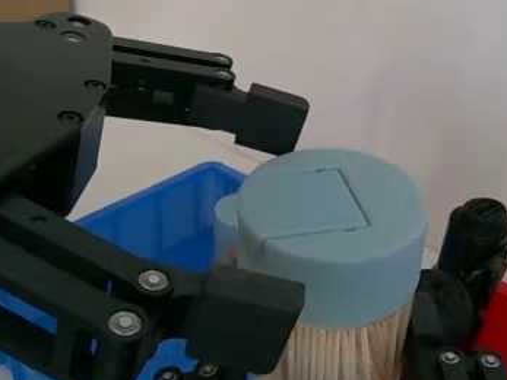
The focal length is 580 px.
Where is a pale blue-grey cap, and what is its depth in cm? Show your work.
Position in the image: (332, 221)
Opposite edges: (238, 238), (424, 238)
Size in the image = 424 − 238 = 186 px
Physical size ≈ 3.6 cm
Depth = focal length × physical size / size in the image = 580 × 3.6 / 186 = 11.2 cm
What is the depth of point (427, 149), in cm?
55.3
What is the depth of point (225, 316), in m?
0.105
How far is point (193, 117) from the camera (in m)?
0.178
